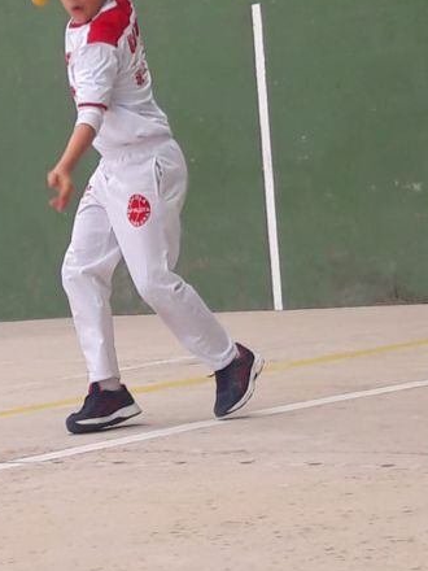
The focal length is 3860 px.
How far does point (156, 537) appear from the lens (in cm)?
787

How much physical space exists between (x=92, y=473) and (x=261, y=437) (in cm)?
90

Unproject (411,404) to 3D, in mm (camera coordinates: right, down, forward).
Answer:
(590, 354, 11537)

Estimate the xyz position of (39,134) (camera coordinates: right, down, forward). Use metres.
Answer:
(-1.09, -0.95, 24.16)

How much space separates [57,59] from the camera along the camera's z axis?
2395 cm

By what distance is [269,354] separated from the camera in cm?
1606

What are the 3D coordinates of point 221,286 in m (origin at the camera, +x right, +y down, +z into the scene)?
(0.04, 0.00, 22.57)

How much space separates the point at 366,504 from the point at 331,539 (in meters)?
0.68

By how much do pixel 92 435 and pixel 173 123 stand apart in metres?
11.4

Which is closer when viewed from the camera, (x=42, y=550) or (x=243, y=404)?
(x=42, y=550)

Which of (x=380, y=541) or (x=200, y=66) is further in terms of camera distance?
(x=200, y=66)

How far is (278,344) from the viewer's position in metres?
17.1

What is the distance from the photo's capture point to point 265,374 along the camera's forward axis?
46.8 feet

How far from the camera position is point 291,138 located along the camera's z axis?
857 inches

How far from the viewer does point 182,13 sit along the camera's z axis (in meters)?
22.6

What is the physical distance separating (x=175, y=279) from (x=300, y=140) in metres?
10.4

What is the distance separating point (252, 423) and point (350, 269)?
10.2m

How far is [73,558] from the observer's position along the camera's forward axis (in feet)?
24.9

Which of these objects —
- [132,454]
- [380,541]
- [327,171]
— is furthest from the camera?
[327,171]

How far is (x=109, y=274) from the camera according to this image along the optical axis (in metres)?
11.8

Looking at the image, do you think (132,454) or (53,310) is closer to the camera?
(132,454)

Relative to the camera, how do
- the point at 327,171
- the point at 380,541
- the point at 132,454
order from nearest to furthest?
1. the point at 380,541
2. the point at 132,454
3. the point at 327,171

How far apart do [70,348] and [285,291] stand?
3596 millimetres
